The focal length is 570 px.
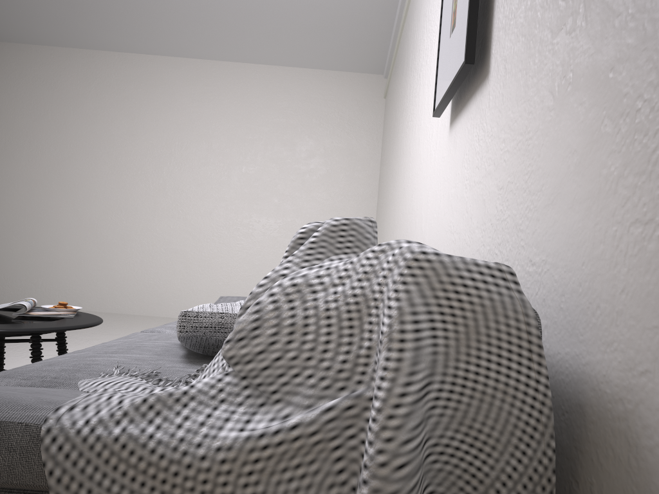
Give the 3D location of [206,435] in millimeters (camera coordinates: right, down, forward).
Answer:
(-192, 246, 749)

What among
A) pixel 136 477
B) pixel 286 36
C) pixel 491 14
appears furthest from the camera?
pixel 286 36

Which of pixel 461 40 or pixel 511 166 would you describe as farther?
pixel 461 40

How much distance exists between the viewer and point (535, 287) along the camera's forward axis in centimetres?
109

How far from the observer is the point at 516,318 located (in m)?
0.77

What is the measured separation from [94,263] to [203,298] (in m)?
1.38

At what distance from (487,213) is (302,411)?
89cm

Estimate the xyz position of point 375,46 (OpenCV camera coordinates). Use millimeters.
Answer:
(253, -2203, 6247)

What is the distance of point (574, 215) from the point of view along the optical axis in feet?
3.05

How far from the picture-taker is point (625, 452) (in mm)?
709

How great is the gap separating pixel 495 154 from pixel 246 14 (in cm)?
493

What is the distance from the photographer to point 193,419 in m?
0.77

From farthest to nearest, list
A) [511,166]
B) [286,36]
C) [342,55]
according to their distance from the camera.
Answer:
[342,55] → [286,36] → [511,166]

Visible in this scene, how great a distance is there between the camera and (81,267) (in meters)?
6.95

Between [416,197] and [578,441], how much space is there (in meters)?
2.32

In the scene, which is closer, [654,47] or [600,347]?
[654,47]

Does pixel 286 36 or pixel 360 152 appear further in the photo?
pixel 360 152

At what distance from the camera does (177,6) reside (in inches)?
222

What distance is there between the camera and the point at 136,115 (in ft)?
23.1

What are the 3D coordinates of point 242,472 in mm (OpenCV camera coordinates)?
(-137, 283, 716)

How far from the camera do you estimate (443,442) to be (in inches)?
30.2

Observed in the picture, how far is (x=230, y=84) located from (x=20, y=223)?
3069 millimetres

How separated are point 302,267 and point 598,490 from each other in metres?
0.56
